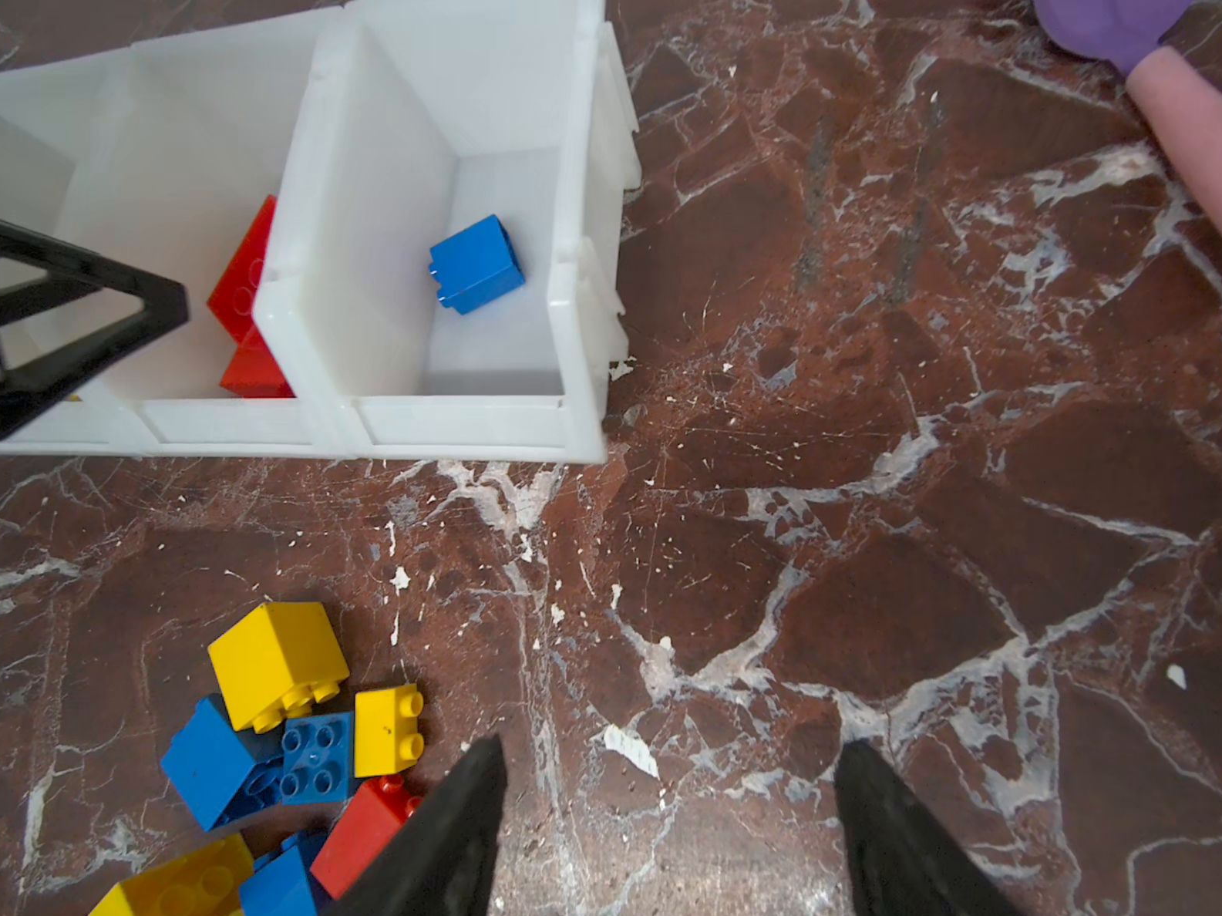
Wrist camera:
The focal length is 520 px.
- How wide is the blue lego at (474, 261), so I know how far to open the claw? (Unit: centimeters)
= 4
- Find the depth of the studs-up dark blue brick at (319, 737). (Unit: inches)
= 9
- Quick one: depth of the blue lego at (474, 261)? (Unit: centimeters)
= 26
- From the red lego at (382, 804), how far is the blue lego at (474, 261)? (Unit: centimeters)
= 23
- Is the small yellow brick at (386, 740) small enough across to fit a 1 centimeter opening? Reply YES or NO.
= NO
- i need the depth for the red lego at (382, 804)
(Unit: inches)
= 9
